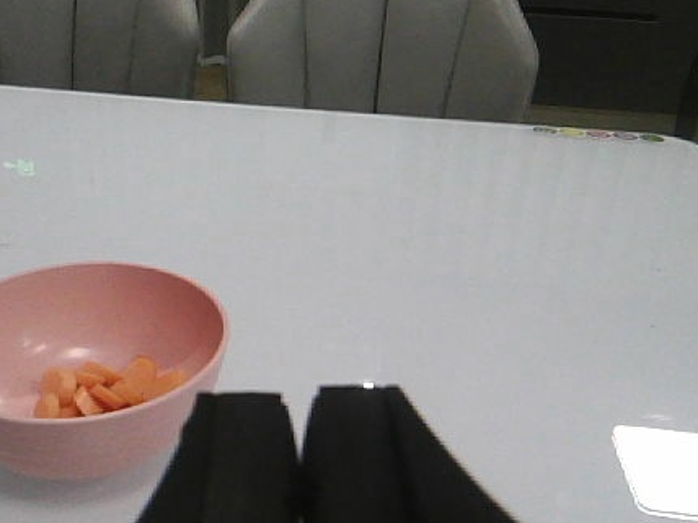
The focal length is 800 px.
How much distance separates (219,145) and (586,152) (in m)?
0.37

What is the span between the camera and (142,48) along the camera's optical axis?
1291mm

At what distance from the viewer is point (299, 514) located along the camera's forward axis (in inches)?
3.45

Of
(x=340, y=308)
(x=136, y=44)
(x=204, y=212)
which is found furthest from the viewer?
(x=136, y=44)

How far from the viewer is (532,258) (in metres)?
0.60

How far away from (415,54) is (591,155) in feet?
1.72

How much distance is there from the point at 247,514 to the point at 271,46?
1.21 meters

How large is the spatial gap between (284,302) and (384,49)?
881 millimetres

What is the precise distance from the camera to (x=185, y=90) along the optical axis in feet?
4.14

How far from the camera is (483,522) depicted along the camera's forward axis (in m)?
0.08

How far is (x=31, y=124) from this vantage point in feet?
2.58

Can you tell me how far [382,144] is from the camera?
0.82 m

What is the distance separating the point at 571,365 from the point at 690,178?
389 mm

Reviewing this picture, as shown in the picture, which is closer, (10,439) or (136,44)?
(10,439)

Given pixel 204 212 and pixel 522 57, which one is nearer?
pixel 204 212

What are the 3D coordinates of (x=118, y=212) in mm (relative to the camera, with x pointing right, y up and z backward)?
(-180, 38, -615)

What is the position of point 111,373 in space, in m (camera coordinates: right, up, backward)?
(-0.120, -0.057, -0.399)

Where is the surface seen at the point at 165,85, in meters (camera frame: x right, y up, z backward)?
(-0.296, 0.285, -1.271)

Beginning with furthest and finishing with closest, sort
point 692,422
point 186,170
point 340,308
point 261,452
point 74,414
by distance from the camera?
point 186,170, point 340,308, point 692,422, point 74,414, point 261,452

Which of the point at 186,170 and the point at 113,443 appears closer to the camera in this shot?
the point at 113,443

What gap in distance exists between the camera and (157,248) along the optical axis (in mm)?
567

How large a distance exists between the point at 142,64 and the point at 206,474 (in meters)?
1.30

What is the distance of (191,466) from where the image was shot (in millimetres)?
92
